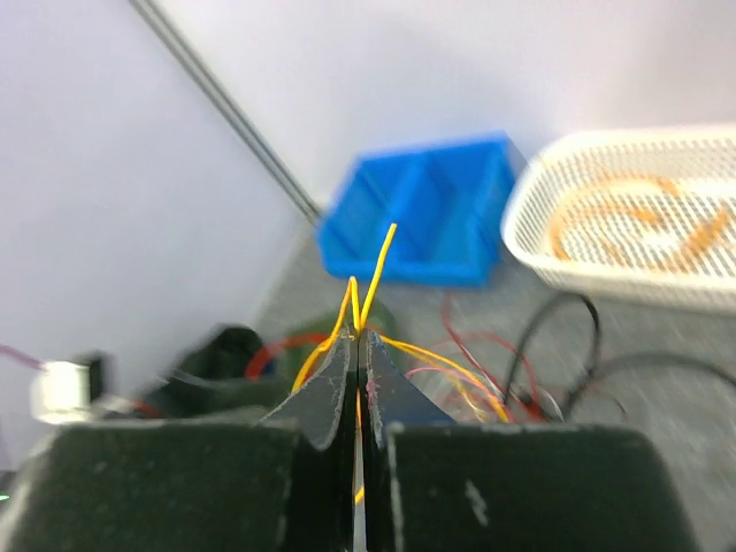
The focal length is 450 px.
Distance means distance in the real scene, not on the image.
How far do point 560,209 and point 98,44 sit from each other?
2.628 ft

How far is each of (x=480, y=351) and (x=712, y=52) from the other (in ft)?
1.480

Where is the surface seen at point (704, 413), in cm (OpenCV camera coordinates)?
(35.4, 14.3, 46.6)

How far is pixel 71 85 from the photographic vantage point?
0.710 m

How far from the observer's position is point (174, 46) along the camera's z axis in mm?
821

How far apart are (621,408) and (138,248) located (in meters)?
0.789

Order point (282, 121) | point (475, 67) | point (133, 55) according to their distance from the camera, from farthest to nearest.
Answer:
point (282, 121) > point (133, 55) > point (475, 67)

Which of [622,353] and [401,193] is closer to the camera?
[622,353]

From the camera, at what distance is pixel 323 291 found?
883 millimetres

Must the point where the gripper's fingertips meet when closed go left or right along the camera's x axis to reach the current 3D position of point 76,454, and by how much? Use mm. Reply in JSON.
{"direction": "left", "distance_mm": 19}

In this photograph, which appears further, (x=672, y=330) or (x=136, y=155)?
(x=136, y=155)

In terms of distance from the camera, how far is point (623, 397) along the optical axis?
51.1 centimetres

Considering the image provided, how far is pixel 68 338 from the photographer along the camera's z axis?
0.725m

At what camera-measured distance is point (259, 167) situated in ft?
3.317

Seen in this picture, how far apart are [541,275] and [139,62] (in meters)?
0.766

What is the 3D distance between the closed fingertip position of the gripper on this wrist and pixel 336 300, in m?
0.703

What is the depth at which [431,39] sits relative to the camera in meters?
0.639

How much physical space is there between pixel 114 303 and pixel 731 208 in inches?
37.17

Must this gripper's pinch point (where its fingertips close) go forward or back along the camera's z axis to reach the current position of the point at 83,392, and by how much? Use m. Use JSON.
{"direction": "forward", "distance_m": 0.187}

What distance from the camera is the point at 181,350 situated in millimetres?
882

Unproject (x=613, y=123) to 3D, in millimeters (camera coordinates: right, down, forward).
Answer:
(351, -217, 631)

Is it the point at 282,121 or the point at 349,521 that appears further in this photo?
the point at 282,121

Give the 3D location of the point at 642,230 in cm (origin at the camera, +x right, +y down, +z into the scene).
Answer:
(38.5, -6.5, 62.1)

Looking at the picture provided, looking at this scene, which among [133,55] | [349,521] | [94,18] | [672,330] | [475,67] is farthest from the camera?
[133,55]

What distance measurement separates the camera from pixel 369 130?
84.1 centimetres

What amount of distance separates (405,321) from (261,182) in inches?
19.72

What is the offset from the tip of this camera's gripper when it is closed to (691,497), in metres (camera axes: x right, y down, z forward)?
(0.318, 0.193, 0.282)
